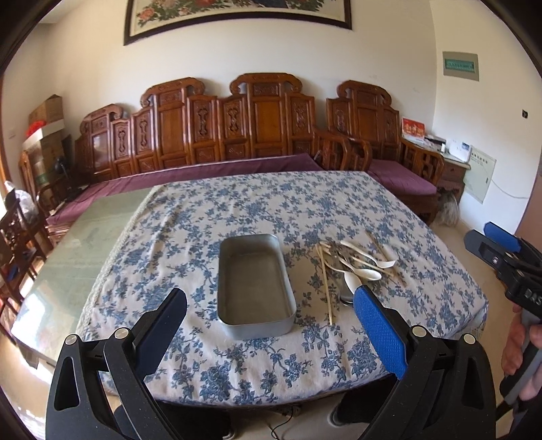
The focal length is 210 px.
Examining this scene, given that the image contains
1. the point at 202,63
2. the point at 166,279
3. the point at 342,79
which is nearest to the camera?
the point at 166,279

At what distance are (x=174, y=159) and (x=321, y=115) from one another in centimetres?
118.0

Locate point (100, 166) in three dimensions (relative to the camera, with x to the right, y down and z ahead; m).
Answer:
(-1.473, -0.551, 1.290)

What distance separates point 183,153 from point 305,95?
3.284ft

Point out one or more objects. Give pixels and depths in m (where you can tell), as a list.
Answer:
- grey metal tin [254, 287]: 0.399 m
- glass-topped table [84, 243]
- blue-flowered tablecloth [237, 210]: 0.640 m

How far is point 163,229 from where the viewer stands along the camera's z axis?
21.90 inches

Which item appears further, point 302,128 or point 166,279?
point 302,128

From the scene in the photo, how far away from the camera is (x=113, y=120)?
1165 mm

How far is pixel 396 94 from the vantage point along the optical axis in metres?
1.319

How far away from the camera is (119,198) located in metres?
0.759

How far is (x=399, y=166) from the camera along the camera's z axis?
4.537 feet

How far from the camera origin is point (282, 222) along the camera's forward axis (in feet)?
1.903

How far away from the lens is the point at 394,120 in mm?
1399

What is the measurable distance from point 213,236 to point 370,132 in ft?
5.120

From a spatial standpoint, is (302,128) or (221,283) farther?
(302,128)

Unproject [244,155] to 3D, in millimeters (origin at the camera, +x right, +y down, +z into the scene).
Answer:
(-192, -545, 1435)

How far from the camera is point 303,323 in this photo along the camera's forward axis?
0.335 meters

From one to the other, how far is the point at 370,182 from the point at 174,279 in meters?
0.831
